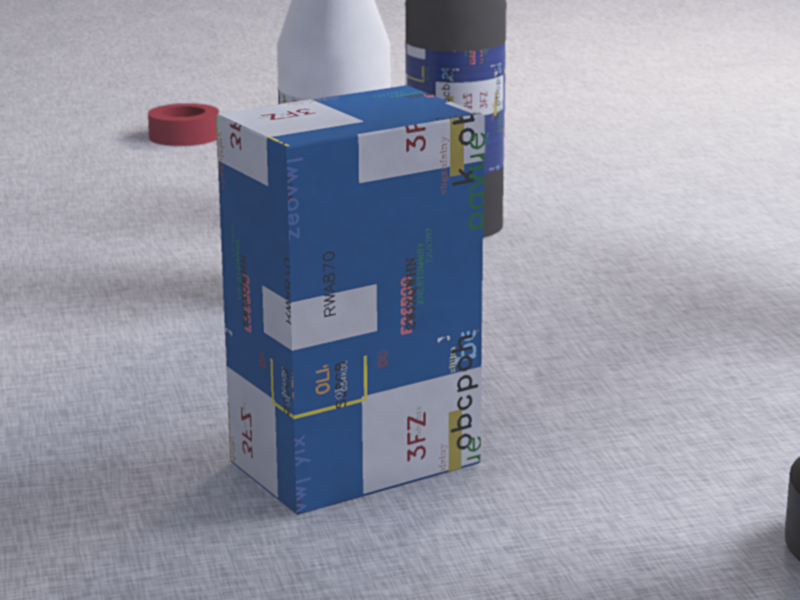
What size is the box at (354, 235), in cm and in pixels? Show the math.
True size: about 16.9 cm
Edges: (349, 94), (365, 495)
Size in the image = sqrt((365 - 349)^2 + (495 - 94)^2) = 401 px
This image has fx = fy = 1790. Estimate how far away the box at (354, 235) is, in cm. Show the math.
Depth = focal length * true size / size in the image = 1790 * 16.9 / 401 = 75.4 cm
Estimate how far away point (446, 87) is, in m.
1.039
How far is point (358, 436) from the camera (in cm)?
74.3
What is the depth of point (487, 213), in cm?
107.2
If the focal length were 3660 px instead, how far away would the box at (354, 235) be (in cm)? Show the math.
Depth = focal length * true size / size in the image = 3660 * 16.9 / 401 = 154.2 cm
